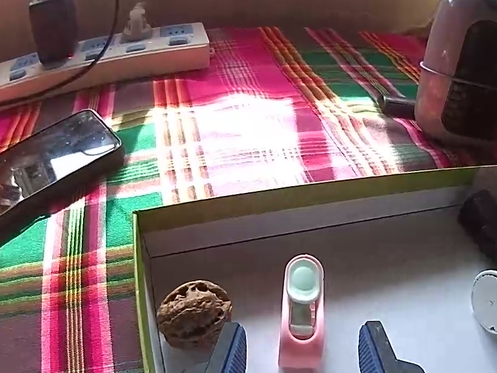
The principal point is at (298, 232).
**Estimate the camera-relative 3D coordinates of the walnut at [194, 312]. Units: millimetres. Axes: x right, y down, z forward.**
-41, 29, 141

**position of the pink clip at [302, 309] wrt camera, x right, y down, z forward, units millimetres?**
1, 30, 154

**Provide the 3D position vector of the phone in the camera's frame, axes x right, y down, z forward, in millimetres.**
-171, -39, 195

